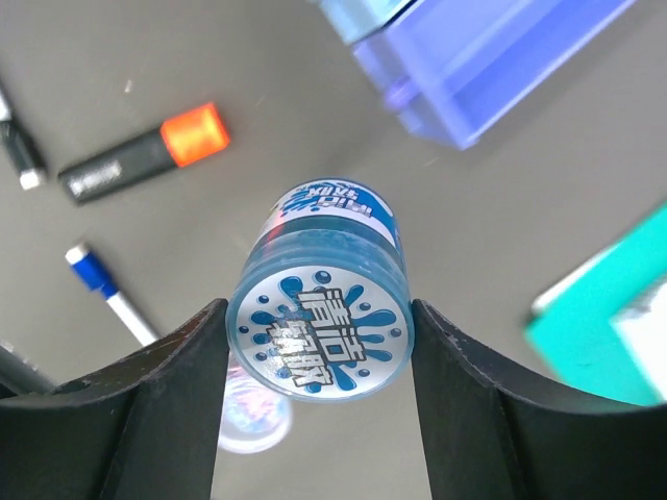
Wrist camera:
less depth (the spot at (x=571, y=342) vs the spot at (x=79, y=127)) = spot at (x=79, y=127)
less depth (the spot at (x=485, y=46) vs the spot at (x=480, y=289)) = spot at (x=485, y=46)
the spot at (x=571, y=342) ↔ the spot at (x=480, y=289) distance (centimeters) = 11.2
